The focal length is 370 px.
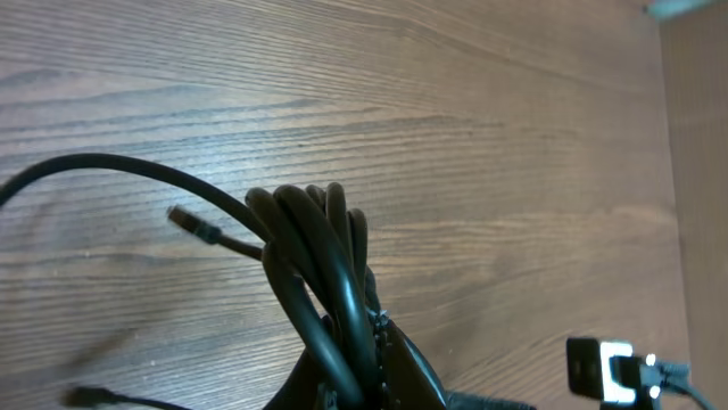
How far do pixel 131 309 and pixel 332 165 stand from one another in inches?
7.63

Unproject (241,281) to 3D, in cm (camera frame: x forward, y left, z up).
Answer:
(29.6, 9.9, -6.1)

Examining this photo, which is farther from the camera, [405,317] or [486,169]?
[486,169]

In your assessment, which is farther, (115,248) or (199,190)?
(199,190)

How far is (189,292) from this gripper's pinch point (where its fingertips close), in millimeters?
225

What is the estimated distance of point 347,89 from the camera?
35.9 centimetres

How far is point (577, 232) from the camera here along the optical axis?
1.789ft

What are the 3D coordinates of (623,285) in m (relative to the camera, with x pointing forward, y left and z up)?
(0.605, -0.427, -0.132)

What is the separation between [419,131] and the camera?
40.1 centimetres

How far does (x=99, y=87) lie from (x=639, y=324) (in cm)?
80.5

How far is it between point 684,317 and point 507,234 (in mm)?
544

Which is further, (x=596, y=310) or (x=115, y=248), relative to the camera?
(x=596, y=310)

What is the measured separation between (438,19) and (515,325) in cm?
38.2

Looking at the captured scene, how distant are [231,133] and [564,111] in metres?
0.486

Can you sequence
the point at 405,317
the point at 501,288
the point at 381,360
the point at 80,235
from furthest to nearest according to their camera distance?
the point at 501,288
the point at 405,317
the point at 80,235
the point at 381,360

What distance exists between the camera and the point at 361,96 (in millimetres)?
366

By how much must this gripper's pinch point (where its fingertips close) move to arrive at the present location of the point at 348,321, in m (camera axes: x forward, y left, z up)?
(-0.022, 0.002, 0.011)

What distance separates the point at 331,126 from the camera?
347mm

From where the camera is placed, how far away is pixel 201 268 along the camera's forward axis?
281 millimetres

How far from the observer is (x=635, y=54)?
0.684 m

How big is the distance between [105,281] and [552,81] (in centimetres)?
58.4

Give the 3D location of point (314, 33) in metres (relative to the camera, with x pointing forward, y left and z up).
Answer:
(0.345, 0.048, 0.161)

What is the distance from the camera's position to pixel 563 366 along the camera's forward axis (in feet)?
1.664

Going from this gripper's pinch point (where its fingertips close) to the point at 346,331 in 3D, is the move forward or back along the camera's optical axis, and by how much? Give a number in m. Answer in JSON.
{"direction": "back", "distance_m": 0.022}

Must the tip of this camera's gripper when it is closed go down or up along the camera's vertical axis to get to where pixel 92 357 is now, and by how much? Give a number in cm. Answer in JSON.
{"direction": "down", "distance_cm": 6.7}

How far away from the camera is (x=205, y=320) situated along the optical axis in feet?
0.918

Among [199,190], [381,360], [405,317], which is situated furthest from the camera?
[405,317]
